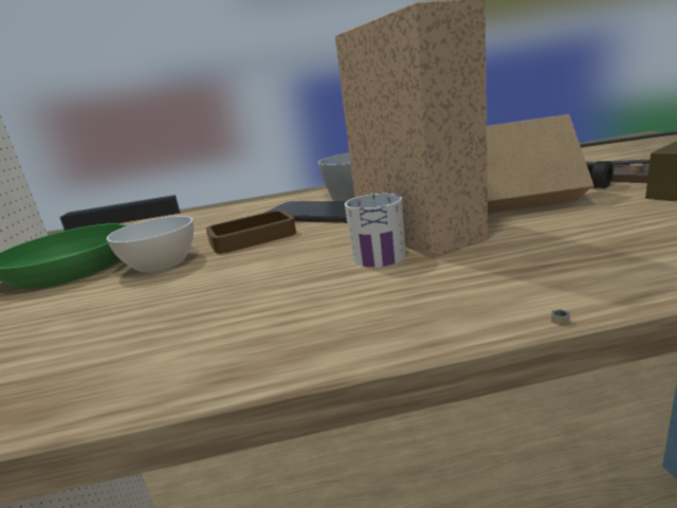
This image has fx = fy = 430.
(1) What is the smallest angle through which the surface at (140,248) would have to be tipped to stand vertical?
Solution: approx. 10°
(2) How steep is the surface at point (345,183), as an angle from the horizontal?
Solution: approx. 77°
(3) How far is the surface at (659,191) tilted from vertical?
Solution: approx. 0°
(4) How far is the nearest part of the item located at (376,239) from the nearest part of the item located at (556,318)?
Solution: approx. 14.0 centimeters
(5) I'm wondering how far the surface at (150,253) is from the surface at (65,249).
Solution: approx. 19.9 centimeters
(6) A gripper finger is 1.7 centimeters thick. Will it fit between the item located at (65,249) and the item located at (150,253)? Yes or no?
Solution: no
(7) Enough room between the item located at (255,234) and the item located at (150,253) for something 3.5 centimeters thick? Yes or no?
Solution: no
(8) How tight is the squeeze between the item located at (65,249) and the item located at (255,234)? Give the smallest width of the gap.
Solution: approx. 8.6 centimeters
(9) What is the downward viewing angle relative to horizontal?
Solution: approx. 20°
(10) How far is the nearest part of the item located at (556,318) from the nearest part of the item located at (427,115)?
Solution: approx. 12.5 centimeters
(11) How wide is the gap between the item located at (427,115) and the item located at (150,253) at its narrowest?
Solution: approx. 17.5 centimeters
